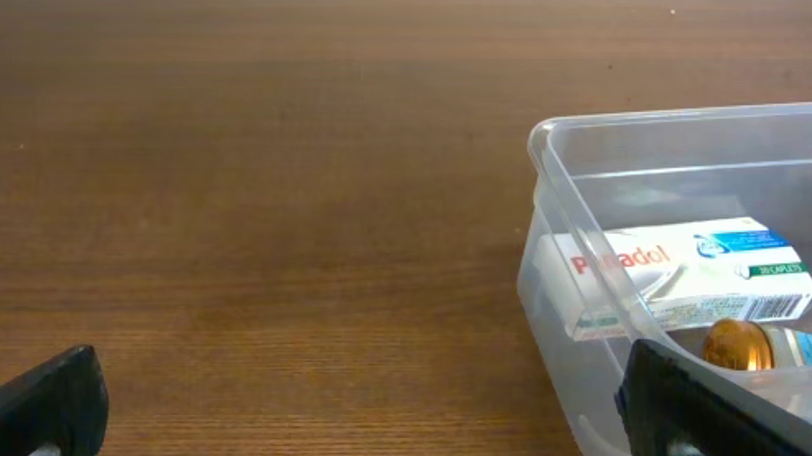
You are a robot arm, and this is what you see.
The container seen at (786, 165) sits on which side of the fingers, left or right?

Right.

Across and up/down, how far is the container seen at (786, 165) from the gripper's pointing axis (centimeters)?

To center the container seen at (786, 165) on the tool axis, the gripper moves 21.7 centimeters to the right and 4.1 centimeters down.

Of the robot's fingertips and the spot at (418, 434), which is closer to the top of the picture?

The robot's fingertips are closer to the top edge than the spot at (418, 434).

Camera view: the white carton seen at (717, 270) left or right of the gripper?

Right.

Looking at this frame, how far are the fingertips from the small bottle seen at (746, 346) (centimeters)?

Around 20.7 centimeters to the small bottle seen at (746, 346).

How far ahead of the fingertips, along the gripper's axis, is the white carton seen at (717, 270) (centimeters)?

14.2 centimeters ahead.

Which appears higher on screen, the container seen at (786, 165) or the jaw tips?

In the picture, the container seen at (786, 165) appears higher than the jaw tips.

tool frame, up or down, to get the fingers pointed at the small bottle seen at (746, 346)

In the end effector's frame, the vertical direction toward the small bottle seen at (746, 346) is down.

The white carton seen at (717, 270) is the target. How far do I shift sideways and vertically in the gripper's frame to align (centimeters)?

Aligning the claw with the white carton seen at (717, 270) in the gripper's own frame takes 16.9 centimeters to the right and 8.0 centimeters down.

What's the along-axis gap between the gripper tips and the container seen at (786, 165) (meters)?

About 0.181 meters along the axis.

